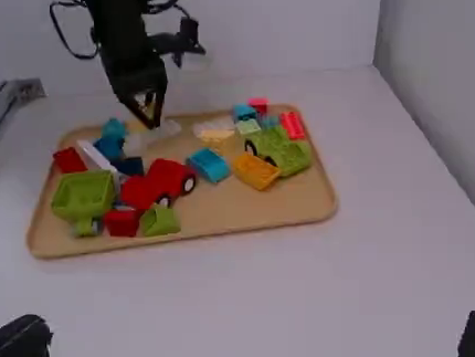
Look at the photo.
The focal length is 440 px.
**Is the blue block located at (207, 163) narrow enough to fit between fingers with a 0.9 inches opening?
(A) No
(B) Yes**
A

**quick one: does the green car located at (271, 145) move right or left to get to the black wheel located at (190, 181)?
(A) right
(B) left**
B

**In the wrist camera's frame, what's the left/right, up/down and forward/back translation from the blue block located at (207, 163) to the tan tray located at (227, 207)?
(A) 1.2 inches to the left, 2.3 inches up, 1.5 inches back
(B) 1.2 inches to the right, 2.3 inches down, 1.5 inches back
(C) 1.2 inches to the left, 2.3 inches down, 1.5 inches back
(D) 1.2 inches to the right, 2.3 inches up, 1.5 inches back**
B

**To get to the green car, does the tan tray located at (227, 207) need to travel up or down in the frame?
(A) down
(B) up**
B

